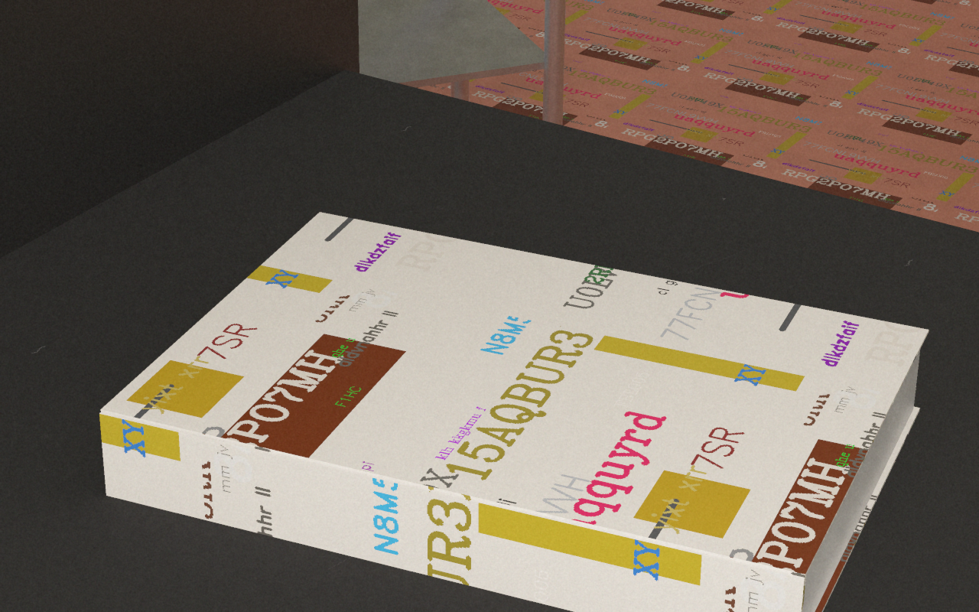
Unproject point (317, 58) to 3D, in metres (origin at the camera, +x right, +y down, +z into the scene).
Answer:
(-0.082, -0.119, 1.081)

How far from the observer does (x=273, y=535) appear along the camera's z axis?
745 millimetres

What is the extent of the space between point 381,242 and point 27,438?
6.11 inches

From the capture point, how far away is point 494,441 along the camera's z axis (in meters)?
0.736

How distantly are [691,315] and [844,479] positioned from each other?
0.116 meters

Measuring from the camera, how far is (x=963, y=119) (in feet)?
9.718

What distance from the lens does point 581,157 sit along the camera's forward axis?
1.015 meters

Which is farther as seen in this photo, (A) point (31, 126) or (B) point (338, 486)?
(A) point (31, 126)

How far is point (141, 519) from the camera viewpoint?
2.474 ft

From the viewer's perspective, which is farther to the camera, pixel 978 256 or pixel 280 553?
pixel 978 256

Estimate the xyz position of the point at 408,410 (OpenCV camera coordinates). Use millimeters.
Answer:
(-27, 35, 753)

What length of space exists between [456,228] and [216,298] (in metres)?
0.114

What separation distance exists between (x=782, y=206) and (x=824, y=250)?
43 millimetres

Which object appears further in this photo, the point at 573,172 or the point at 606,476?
the point at 573,172

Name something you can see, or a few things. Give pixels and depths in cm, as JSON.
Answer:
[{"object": "book", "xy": [525, 423], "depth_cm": 74.6}]

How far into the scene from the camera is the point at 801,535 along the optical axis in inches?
27.14

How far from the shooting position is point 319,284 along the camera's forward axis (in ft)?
2.728

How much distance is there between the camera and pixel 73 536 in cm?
74.5
